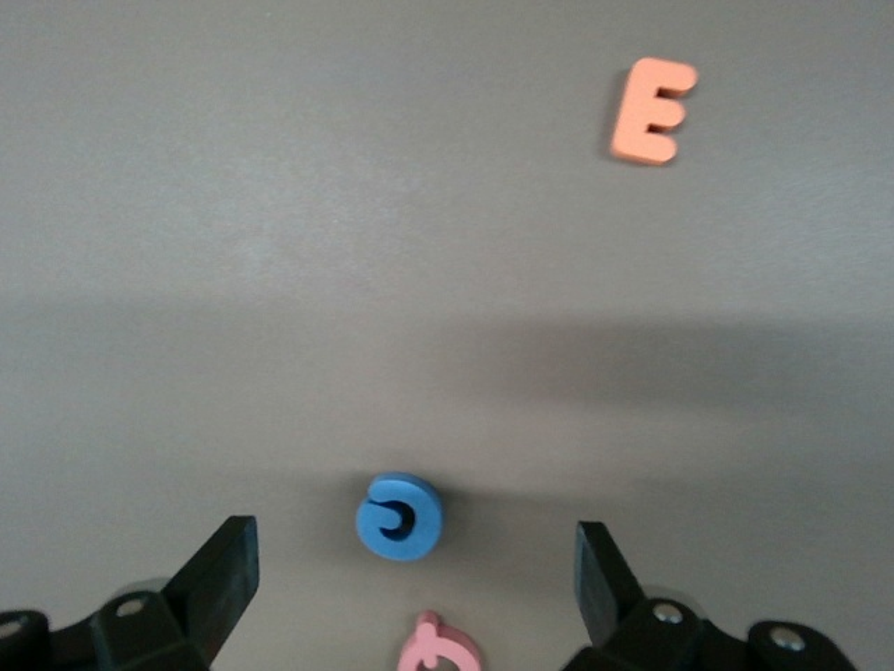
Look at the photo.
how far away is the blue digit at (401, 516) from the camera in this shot About 20.4 centimeters
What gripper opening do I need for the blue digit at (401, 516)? About 3.1 centimeters
